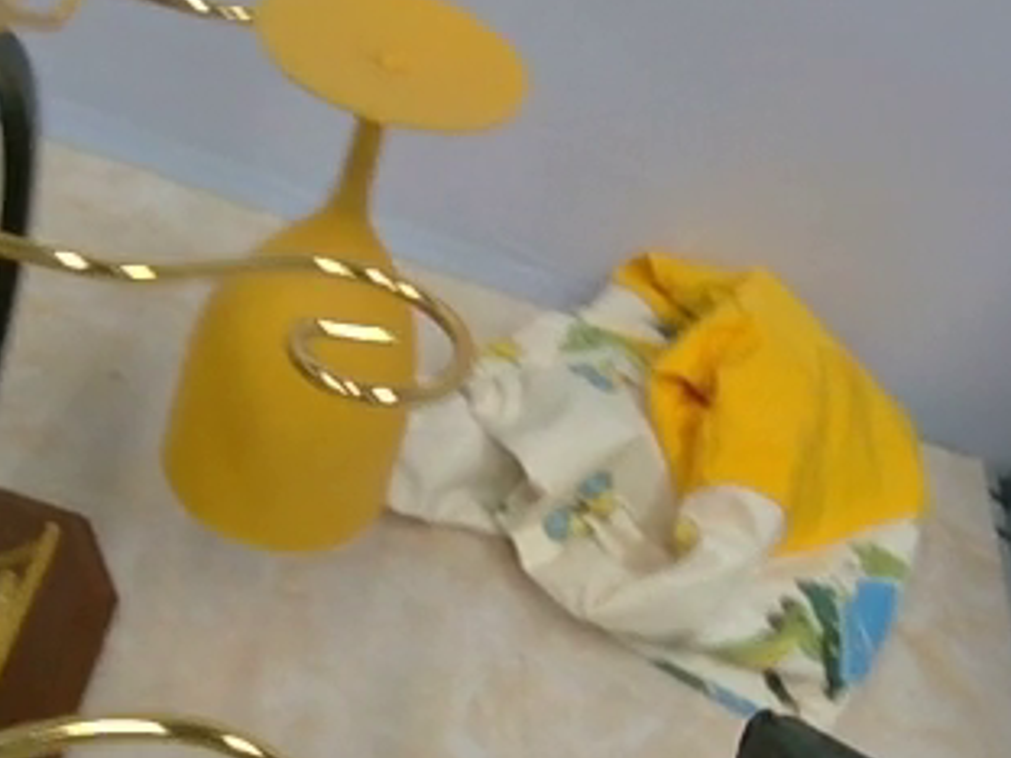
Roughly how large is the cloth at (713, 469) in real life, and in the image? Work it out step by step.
True size ~ 22.2 cm
Edge pixels: (503, 344), (901, 582)
Apparent size = sqrt((901 - 503)**2 + (582 - 344)**2) = 464 px
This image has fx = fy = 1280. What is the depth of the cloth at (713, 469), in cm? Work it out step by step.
Depth = focal length * true size / apparent size = 1280 * 22.2 / 464 = 61.2 cm
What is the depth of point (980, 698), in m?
0.643
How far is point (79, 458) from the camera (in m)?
0.559
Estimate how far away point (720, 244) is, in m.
0.698
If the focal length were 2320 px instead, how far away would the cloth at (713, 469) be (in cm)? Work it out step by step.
Depth = focal length * true size / apparent size = 2320 * 22.2 / 464 = 111.0 cm
